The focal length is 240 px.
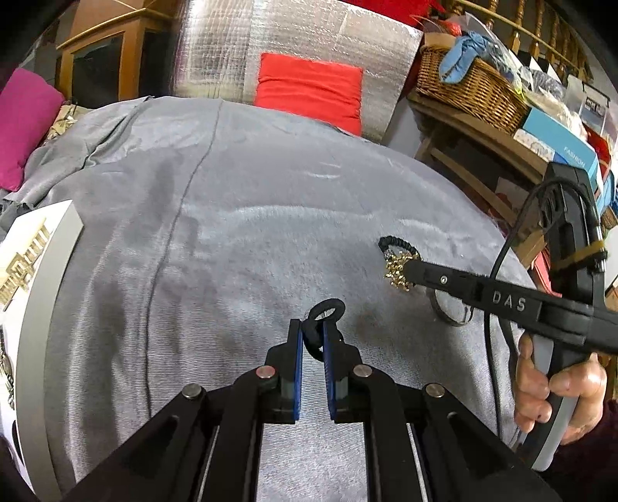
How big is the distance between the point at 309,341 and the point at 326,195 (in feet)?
0.873

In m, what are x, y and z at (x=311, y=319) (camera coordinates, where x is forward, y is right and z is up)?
(0.124, 0.001, -0.029)

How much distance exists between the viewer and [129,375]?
0.394ft

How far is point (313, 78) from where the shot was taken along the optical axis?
67.8cm

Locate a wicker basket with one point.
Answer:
(472,91)

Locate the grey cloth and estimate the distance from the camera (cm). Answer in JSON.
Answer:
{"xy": [239, 239], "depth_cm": 24.8}

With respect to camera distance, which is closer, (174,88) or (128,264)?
(128,264)

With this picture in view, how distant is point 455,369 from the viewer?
183mm

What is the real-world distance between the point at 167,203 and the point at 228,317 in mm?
184

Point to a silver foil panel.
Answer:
(216,50)

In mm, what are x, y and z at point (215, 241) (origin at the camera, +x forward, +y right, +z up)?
(240, -100, 25)

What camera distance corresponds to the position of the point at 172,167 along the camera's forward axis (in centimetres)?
32.5

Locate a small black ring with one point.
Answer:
(323, 312)

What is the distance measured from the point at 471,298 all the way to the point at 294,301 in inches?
5.56

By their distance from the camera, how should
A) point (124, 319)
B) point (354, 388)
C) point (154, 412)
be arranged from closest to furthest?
point (354, 388), point (154, 412), point (124, 319)

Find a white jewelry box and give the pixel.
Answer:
[35, 270]

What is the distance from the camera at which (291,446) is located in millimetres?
122

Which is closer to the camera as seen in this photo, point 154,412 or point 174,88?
point 154,412

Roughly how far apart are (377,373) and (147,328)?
0.546 ft

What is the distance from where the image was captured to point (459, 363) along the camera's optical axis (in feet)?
0.614

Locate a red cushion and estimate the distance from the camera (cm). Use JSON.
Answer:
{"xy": [309, 91], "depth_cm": 68.0}

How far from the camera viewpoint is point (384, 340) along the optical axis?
0.631 ft

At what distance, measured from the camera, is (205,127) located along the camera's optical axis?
0.438 m
